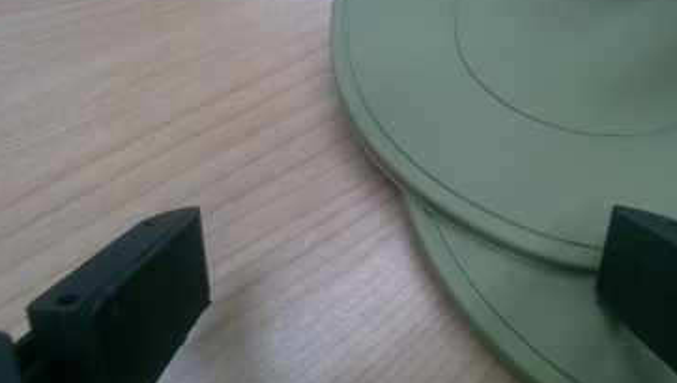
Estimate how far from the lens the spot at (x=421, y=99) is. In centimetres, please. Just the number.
11.0

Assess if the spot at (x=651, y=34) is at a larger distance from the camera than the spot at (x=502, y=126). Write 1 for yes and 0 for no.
1

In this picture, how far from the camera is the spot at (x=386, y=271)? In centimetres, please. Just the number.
11.2

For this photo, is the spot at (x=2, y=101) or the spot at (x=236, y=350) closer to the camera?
spot at (x=236, y=350)

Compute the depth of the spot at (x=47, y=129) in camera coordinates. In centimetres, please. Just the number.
14.1

